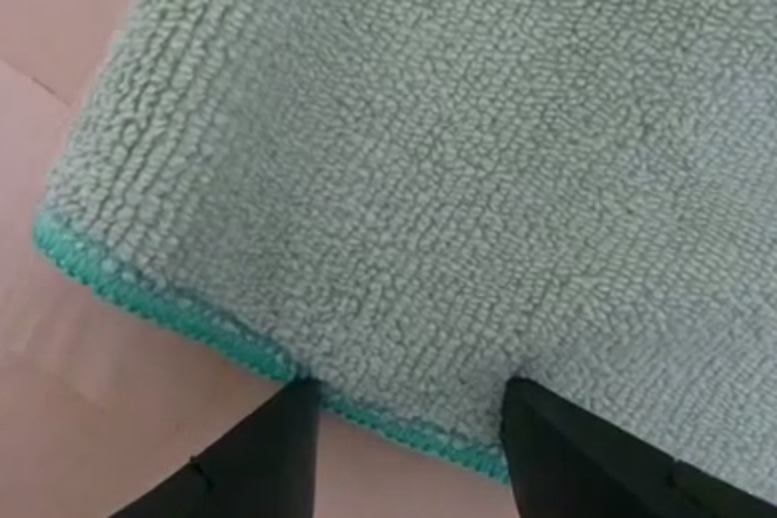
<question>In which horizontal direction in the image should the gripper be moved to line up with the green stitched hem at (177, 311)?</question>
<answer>left</answer>
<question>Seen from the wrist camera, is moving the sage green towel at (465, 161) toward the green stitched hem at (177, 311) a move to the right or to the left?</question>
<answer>left</answer>
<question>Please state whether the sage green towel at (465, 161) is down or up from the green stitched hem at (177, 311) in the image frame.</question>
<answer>up</answer>
